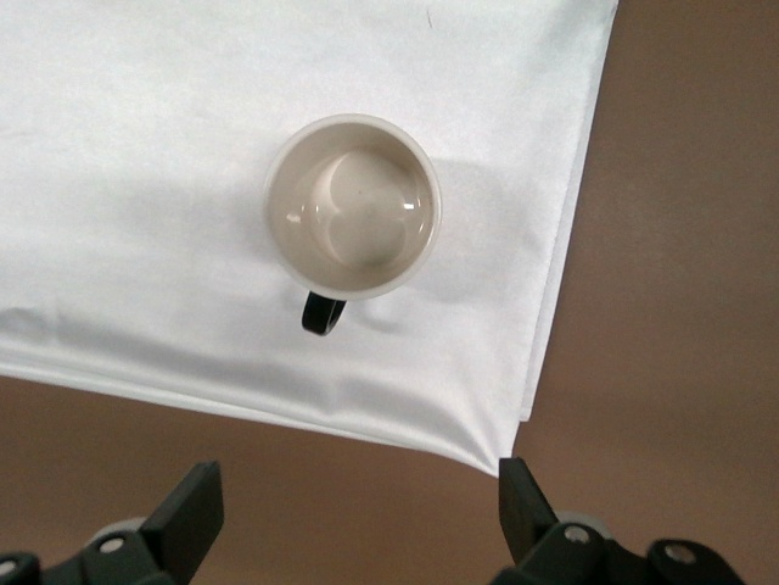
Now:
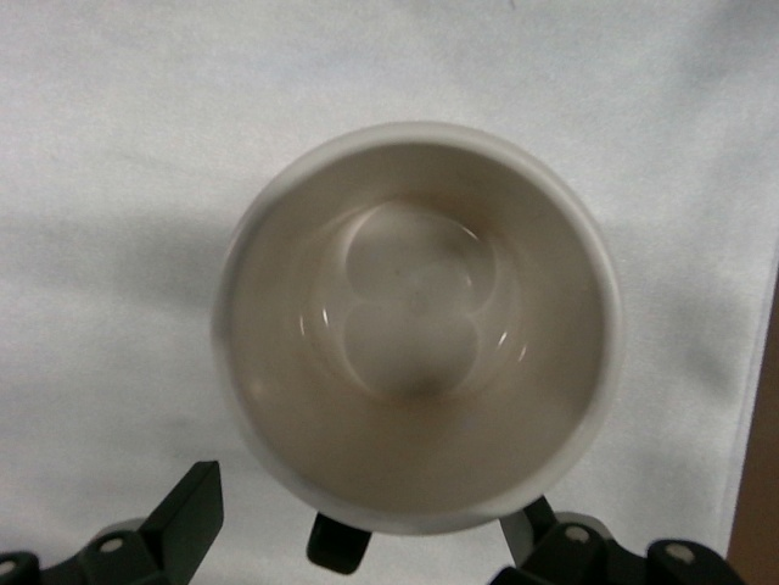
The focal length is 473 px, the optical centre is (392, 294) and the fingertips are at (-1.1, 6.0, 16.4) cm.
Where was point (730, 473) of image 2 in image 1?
[542, 301]
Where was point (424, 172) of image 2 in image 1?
[368, 136]
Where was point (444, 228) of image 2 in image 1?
[387, 166]
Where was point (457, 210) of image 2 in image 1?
[390, 157]
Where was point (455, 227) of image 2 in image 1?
[392, 166]
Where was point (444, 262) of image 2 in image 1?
[387, 187]
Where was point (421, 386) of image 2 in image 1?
[372, 260]
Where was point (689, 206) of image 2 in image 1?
[527, 149]
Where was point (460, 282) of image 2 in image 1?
[396, 199]
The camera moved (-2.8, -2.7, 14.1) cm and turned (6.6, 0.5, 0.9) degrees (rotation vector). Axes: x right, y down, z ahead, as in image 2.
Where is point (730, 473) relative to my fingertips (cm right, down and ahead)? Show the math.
In image 1: (542, 301)
Lens distortion: small
Corrected for the turn = (542, 301) rotated by (-6.6, -0.5, -0.9) degrees = (539, 353)
Parallax in x = 539 - 730 = -191 px
Pixels from centre = 539 - 392 = 147 px
Depth = (focal length · move right - pixels from centre · move ahead) / parallax = (473 · (-2.8) - 147 · 14.1) / (-191) = (-1324.4 - 2072.7) / (-191) = -3397.1 / (-191) = 17.8 cm
Right of the camera ≈ 12.9 cm
Down from the camera ≈ 6.8 cm
From the fingertips = (right, down, depth) - fingertips = (12.9, 6.8, 17.8) - (-1.1, 6.0, 16.4) = (14.0, 0.8, 1.4) cm
Between the fingers? no
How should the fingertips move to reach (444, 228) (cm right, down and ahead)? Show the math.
In image 1: (387, 166)
Lens distortion: small
Corrected for the turn = (387, 166) rotated by (-6.6, -0.5, -0.9) degrees = (381, 223)
Parallax in x = 381 - 444 = -63 px
Pixels from centre = 381 - 392 = -11 px
Depth = (focal length · move right - pixels from centre · move ahead) / parallax = (473 · (-2.8) - (-11) · 14.1) / (-63) = (-1324.4 - (-155.1)) / (-63) = -1169.3 / (-63) = 18.6 cm
Right of the camera = (x - centre x) · depth / focal length = (444 - 392) · 18.6 / 473 = 2.0 cm
Down from the camera = (y - centre y) · depth / focal length = (228 - 294) · 18.6 / 473 = -2.6 cm
From the fingertips = (right, down, depth) - fingertips = (2.0, -2.6, 18.6) - (-1.1, 6.0, 16.4) = (3.1, -8.6, 2.2) cm
Between the fingers? no
